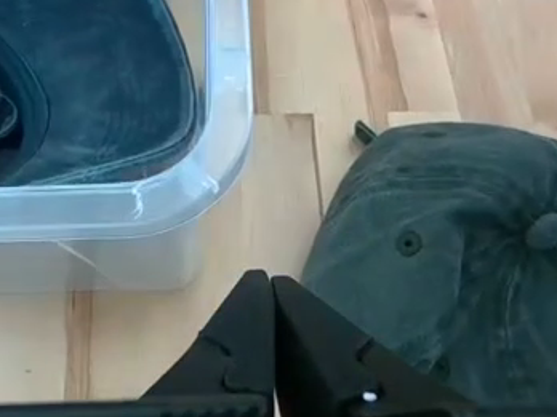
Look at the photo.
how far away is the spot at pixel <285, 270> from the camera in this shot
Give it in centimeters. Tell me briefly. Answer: Somewhere near 27.0 centimeters.
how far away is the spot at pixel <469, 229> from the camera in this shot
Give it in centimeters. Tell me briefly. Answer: Somewhere near 20.2 centimeters.
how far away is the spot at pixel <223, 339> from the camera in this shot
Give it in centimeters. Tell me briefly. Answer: Somewhere near 7.5 centimeters.
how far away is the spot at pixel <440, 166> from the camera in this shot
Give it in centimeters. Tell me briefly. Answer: Somewhere near 21.3 centimeters.
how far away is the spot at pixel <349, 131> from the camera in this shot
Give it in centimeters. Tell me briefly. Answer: Somewhere near 30.6 centimeters.
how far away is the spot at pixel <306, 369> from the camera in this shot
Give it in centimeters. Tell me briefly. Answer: Somewhere near 7.6 centimeters.
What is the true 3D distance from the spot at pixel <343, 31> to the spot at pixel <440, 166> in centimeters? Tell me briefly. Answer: About 15.7 centimeters, straight-line.
